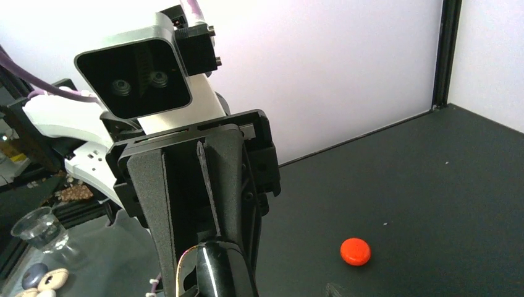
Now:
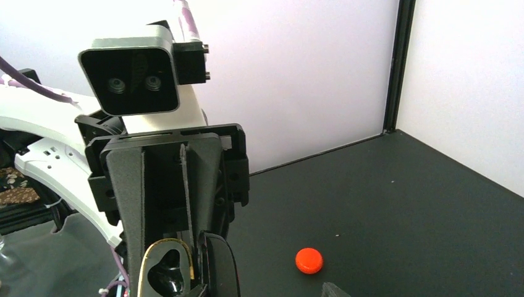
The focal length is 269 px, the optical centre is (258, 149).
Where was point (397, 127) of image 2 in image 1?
[449, 102]
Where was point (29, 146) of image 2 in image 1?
[75, 151]
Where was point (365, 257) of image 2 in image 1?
[418, 247]
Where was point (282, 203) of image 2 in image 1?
[322, 191]
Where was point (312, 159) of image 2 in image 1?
[352, 143]
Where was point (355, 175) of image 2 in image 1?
[402, 158]
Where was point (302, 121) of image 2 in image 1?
[340, 103]
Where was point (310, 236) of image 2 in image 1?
[355, 225]
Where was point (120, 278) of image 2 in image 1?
hidden
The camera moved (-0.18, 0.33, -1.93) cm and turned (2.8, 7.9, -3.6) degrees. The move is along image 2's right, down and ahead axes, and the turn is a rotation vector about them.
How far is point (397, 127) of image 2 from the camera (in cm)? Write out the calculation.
Same point in image 1: (449, 102)
Lens distortion: small
With the camera's turn undone = (449, 102) rotated by (-2.8, -7.9, 3.6) degrees = (399, 129)
Parallax in x = 399 − 397 = 2 px, too small to triangulate
Depth by eye ≈ 89.9 cm
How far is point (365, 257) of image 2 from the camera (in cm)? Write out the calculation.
Same point in image 1: (418, 247)
Lens distortion: small
With the camera's turn undone = (418, 247) rotated by (-2.8, -7.9, 3.6) degrees = (367, 263)
Parallax in y = 263 − 257 = 6 px, too small to triangulate
Depth by eye ≈ 49.6 cm
